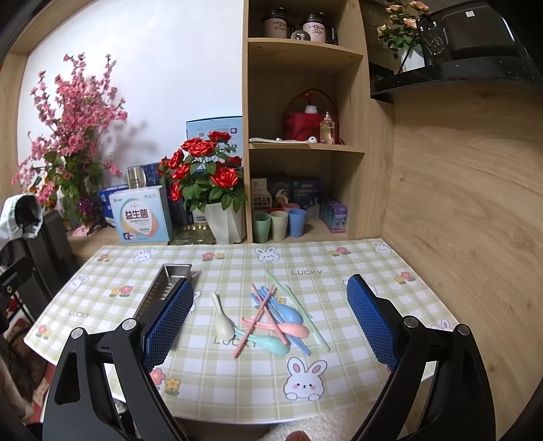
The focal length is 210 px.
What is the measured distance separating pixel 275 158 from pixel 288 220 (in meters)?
0.332

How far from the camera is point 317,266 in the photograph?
0.630m

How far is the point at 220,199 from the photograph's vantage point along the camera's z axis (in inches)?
26.56

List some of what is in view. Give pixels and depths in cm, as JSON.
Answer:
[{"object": "table", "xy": [339, 258], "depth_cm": 66.4}, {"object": "shelf", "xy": [305, 78], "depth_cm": 79.6}]

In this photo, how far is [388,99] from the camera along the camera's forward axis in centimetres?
57.1

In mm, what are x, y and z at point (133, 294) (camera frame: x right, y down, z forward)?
(-383, 196, 485)

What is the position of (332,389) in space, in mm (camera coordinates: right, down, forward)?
(111, 285, 269)

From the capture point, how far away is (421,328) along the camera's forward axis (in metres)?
0.062

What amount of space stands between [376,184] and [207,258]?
0.663 m

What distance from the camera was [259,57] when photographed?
0.609 meters

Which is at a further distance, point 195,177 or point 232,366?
point 195,177

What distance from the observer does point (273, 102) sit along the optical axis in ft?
2.760

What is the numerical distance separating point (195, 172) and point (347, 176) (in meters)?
0.603

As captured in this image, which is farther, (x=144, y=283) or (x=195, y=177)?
(x=195, y=177)

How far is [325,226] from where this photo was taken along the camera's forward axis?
955mm

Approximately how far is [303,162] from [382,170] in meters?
0.411

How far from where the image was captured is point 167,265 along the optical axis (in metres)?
0.562
